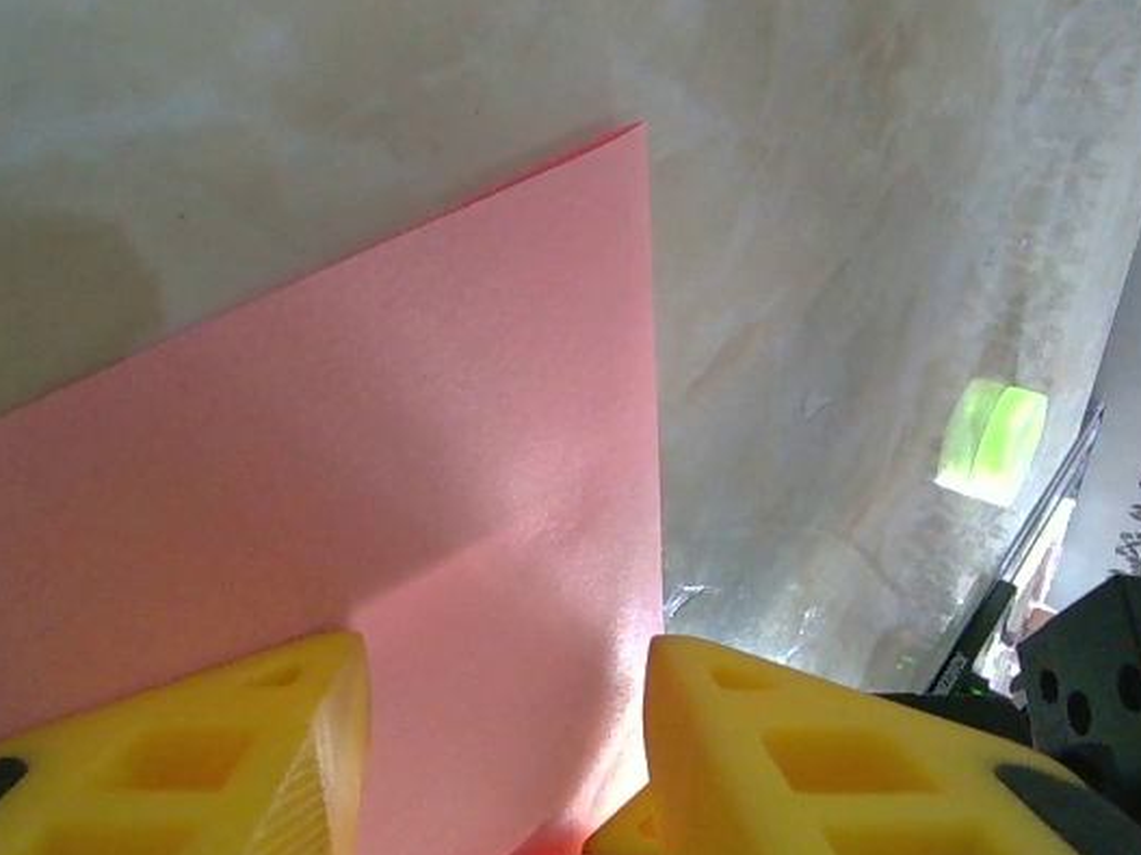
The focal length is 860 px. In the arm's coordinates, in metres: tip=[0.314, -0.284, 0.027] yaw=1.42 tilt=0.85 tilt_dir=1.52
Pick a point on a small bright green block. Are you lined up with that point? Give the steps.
Small bright green block: pixel (994, 442)
Spot straight below the gripper: (421, 621)
Gap right in the picture ≈ 0.283 m
Gap up in the picture ≈ -0.078 m (measured parallel to the ground, though from here the point appears above the landing spot)
Picture right, in the arm's axes = (cos(yaw), sin(yaw)) = (cos(1.42), sin(1.42)) = (0.150, 0.989)
Picture up, in the arm's axes = (-sin(yaw), cos(yaw)) = (-0.989, 0.150)
Move = gap right × picture right + gap up × picture up = 0.283 × (0.150, 0.989) + (-0.078) × (-0.989, 0.150) = (0.120, 0.268) m
Goal = tip + move = (0.314, -0.284) + (0.120, 0.268) = (0.434, -0.016) m
Distance to move = √(0.120² + 0.268²) = 0.294 m
Lined up (within 0.02 m)? 0.294 ≥ 0.02, so no
